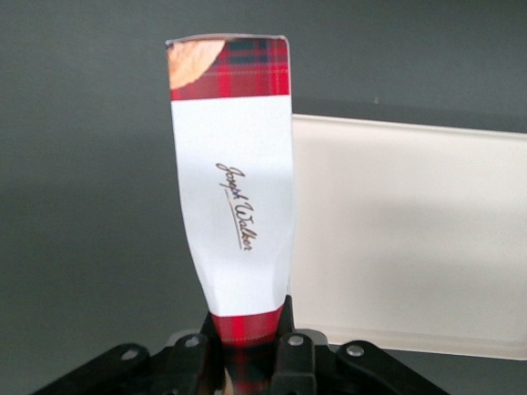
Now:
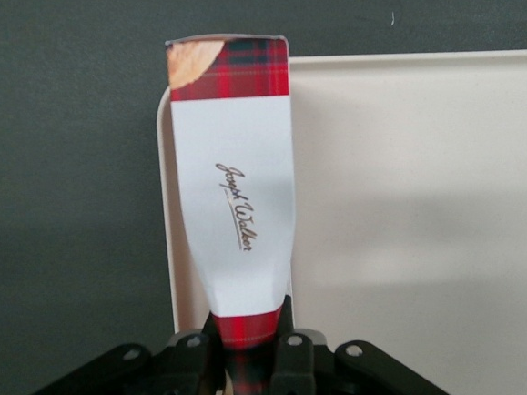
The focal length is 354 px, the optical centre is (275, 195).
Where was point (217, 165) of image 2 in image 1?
moved
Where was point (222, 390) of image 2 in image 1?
moved
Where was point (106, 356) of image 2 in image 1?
on the gripper
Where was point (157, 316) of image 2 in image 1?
hidden
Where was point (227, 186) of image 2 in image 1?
moved
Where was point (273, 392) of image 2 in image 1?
on the gripper
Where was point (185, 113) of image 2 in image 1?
moved
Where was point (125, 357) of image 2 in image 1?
on the gripper
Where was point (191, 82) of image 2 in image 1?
moved
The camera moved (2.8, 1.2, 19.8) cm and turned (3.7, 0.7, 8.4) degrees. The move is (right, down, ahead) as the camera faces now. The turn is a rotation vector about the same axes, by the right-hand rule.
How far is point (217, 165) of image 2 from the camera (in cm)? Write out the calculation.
In image 1: it moved, so can't triangulate
Depth ~ 11.6 cm
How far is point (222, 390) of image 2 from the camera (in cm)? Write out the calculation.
In image 1: it moved, so can't triangulate
Depth ~ 13.1 cm
